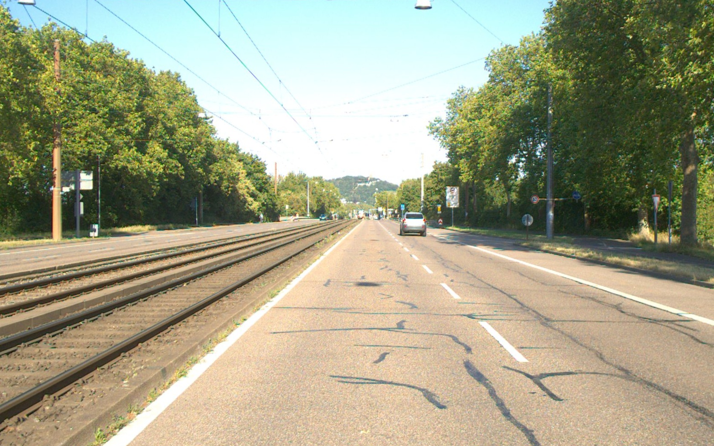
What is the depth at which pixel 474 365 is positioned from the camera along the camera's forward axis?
759 centimetres

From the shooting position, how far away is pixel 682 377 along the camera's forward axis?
23.0 feet

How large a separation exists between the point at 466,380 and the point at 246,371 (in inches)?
82.7

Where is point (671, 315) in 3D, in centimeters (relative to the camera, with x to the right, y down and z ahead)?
(497, 140, 1149)

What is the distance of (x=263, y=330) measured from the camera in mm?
9655

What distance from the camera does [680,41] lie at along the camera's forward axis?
18.9m

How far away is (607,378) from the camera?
7.01 m

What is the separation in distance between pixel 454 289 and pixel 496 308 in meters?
3.05

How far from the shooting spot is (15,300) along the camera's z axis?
1459 cm

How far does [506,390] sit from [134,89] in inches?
2628

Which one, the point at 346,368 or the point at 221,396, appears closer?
the point at 221,396

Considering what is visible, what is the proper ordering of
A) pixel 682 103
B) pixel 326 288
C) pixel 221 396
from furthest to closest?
pixel 682 103 → pixel 326 288 → pixel 221 396

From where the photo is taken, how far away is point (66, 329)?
10599 millimetres

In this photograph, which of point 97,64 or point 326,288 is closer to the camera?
point 326,288

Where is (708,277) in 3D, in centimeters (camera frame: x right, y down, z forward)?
(826, 122, 1702)

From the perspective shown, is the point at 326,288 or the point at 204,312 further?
the point at 326,288

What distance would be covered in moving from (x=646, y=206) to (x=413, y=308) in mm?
41275

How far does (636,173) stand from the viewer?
48650 millimetres

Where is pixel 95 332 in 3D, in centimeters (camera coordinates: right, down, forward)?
(-370, 148, 1063)

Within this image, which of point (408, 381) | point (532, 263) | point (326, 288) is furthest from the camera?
point (532, 263)

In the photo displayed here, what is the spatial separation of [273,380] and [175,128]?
7299 cm

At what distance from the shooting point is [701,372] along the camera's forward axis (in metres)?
7.32

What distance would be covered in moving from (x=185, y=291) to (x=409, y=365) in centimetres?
944
